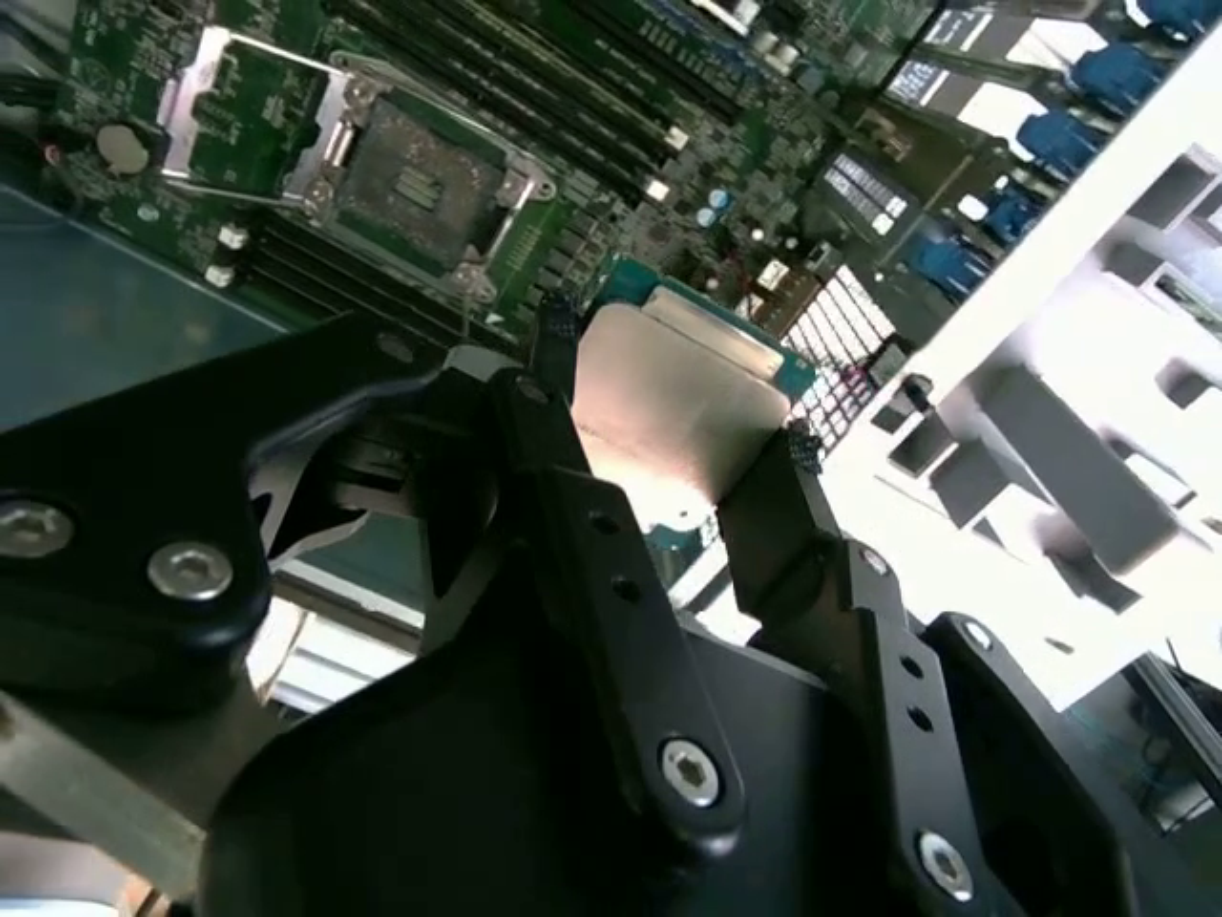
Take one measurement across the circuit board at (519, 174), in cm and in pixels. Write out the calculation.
Real span ≈ 32.1 cm
Edges: (69, 174), (810, 174)
Span in the image = 810 − 69 = 741 px
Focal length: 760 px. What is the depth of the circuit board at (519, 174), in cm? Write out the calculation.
Distance = focal length × real span / span in the image = 760 × 32.1 / 741 = 32.9 cm
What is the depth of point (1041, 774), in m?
0.091
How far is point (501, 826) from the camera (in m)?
0.060
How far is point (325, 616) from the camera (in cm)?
26.0
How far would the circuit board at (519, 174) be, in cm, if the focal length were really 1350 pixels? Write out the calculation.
Distance = focal length × real span / span in the image = 1350 × 32.1 / 741 = 58.5 cm
